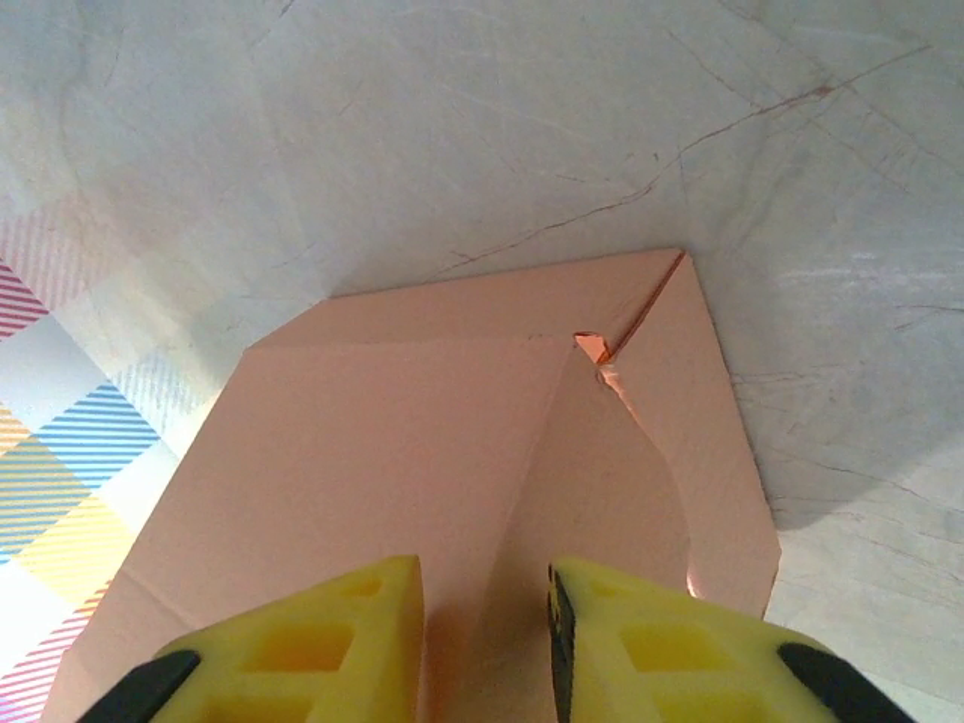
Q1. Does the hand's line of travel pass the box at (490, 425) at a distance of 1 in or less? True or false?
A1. true

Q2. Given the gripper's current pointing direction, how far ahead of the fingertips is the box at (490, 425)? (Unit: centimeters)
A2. 2.8

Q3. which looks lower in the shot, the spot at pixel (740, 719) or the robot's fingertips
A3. the spot at pixel (740, 719)

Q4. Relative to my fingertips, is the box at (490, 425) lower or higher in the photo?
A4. higher

